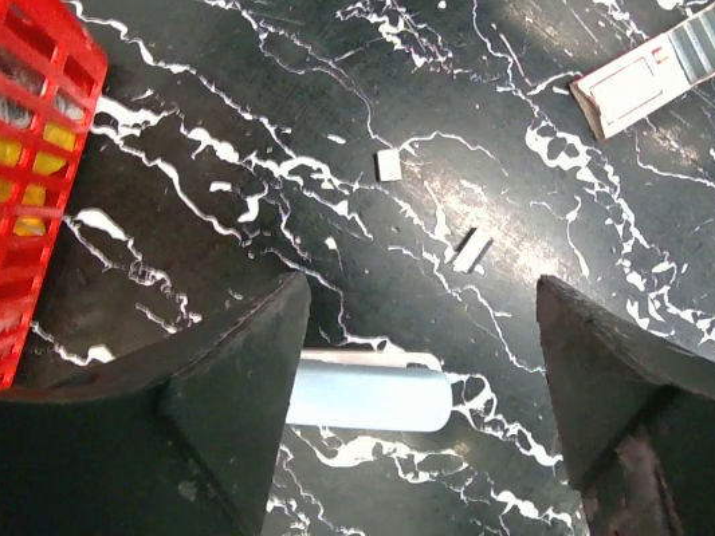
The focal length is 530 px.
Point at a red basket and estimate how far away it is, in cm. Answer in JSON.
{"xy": [50, 63], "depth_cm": 20.7}
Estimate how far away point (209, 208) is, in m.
0.288
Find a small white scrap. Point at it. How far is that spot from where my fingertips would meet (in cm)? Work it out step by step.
Where the fingertips would meet: pixel (419, 287), depth ≈ 14.9 cm
Small white scrap: pixel (479, 241), depth ≈ 31.4 cm
Forward = object depth - fingertip depth = 31.4 - 14.9 = 16.5 cm
Right of the fingertips ≈ 3.4 cm
Down from the fingertips ≈ -0.6 cm
Total distance = √(forward² + right² + down²) = √(16.5² + 3.4² + (-0.6)²) = 16.9 cm
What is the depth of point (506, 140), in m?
0.318
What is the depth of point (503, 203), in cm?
31.8
